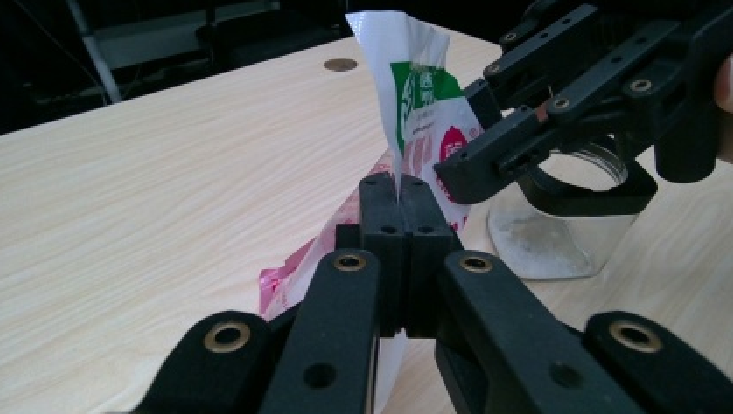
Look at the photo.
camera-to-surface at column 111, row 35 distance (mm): 1385
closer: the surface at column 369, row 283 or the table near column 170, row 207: surface at column 369, row 283
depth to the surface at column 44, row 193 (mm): 338
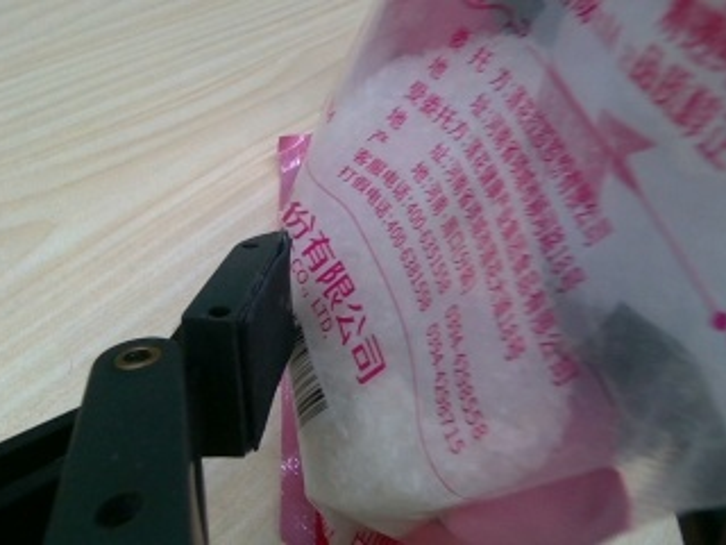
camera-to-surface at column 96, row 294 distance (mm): 155
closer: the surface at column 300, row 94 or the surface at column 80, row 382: surface at column 80, row 382
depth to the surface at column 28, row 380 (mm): 137
